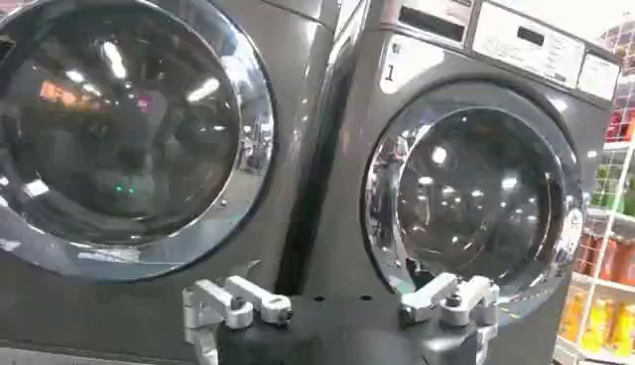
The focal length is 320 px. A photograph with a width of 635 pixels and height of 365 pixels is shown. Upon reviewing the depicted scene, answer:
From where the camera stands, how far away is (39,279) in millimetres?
565

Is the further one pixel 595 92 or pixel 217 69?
pixel 595 92

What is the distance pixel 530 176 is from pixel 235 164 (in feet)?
2.311

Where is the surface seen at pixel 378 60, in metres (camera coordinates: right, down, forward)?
(0.127, -0.275, 0.703)

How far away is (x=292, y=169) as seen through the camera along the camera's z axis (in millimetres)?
664

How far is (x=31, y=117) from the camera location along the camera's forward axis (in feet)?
1.903

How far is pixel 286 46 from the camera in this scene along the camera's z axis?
0.673 meters

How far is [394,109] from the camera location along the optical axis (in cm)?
69.5

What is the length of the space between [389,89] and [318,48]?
0.578 ft

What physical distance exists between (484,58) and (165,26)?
678 mm

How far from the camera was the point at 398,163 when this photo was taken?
2.267 feet

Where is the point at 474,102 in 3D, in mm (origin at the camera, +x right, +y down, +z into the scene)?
(354, -194, 736)

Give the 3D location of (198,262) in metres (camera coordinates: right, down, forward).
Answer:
(-0.220, 0.136, 0.585)

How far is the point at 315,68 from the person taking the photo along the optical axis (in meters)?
0.690

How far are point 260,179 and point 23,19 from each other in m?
0.461

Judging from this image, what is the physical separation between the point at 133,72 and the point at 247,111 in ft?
0.765

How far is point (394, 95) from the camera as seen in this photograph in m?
0.697

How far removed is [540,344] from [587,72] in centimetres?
69.9

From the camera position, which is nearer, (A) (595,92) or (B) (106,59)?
(B) (106,59)

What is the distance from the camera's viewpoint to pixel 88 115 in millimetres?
605
